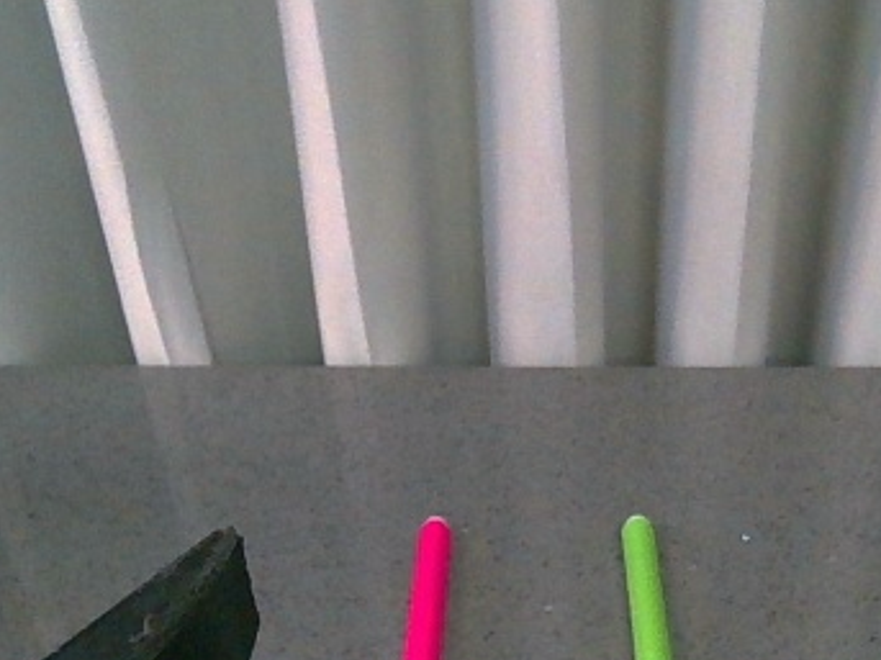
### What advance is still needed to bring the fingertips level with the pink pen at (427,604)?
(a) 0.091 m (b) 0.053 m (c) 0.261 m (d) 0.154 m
c

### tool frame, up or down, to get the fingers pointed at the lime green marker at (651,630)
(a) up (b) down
b

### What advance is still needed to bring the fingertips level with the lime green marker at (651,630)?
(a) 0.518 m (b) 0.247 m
b

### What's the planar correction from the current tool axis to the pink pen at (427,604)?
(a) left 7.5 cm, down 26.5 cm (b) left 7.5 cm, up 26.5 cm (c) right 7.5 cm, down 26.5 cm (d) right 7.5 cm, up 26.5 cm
a

